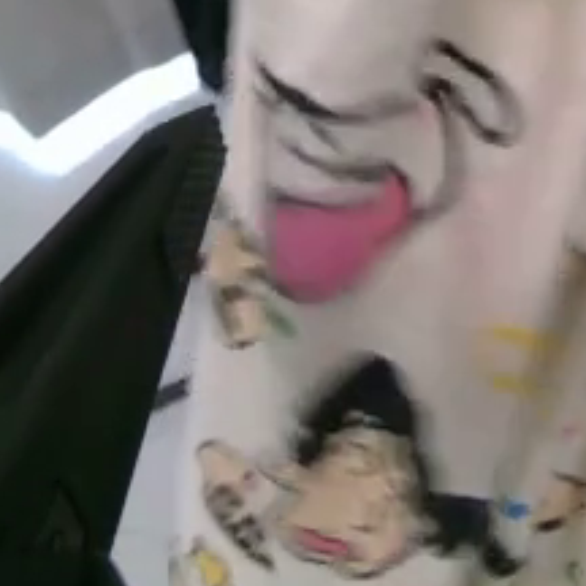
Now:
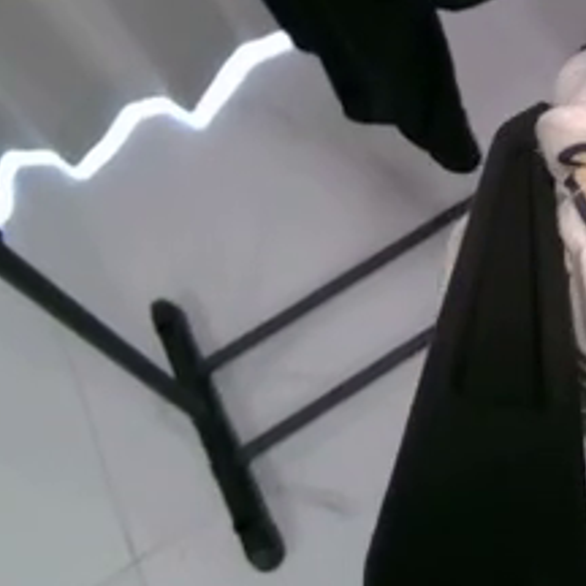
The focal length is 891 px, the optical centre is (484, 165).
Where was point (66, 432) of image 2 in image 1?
out of view
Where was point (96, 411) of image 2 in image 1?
out of view
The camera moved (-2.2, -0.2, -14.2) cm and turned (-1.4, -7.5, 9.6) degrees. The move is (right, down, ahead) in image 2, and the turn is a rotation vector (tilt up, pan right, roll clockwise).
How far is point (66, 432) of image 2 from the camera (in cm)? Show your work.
Match in image 1: out of view, so can't triangulate
Estimated depth ≈ 112.9 cm
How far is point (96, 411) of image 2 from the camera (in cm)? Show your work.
Match in image 1: out of view, so can't triangulate
Estimated depth ≈ 114.0 cm
